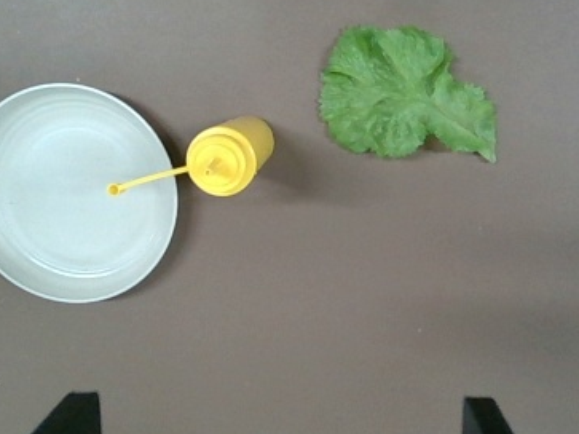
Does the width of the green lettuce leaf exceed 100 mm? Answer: Yes.
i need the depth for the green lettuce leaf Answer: ~533 mm.
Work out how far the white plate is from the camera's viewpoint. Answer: ~558 mm.
